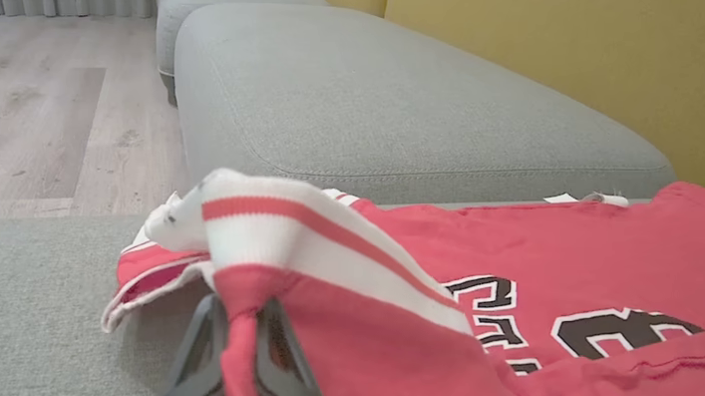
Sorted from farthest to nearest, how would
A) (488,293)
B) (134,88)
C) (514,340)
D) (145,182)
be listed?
(134,88) > (145,182) > (488,293) > (514,340)

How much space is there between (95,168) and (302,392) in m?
1.29

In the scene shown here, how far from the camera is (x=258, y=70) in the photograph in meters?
0.76

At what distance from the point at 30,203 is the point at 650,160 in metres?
1.10

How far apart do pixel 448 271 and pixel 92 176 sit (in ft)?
3.64

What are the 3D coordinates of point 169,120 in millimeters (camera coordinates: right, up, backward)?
(-595, 262, -1561)

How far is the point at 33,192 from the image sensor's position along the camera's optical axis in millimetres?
1018

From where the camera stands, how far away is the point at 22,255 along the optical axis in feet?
0.82

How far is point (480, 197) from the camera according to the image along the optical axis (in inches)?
22.51

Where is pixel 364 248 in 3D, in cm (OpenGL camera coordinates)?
(0.3, -1.2, -12.1)

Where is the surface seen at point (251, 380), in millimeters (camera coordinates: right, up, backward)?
(-16, -29, -74)

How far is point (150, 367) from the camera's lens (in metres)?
0.18

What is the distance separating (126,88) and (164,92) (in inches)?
5.98

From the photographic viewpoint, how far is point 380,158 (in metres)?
0.55

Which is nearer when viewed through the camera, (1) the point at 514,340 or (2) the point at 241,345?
(2) the point at 241,345

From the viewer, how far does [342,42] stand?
0.92m

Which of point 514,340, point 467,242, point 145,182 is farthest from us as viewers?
point 145,182

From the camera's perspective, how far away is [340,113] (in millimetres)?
607

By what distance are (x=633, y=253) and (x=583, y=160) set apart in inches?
12.42

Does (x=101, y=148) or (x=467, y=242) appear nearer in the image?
(x=467, y=242)

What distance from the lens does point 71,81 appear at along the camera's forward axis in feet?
5.90

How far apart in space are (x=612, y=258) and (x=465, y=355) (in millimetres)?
234
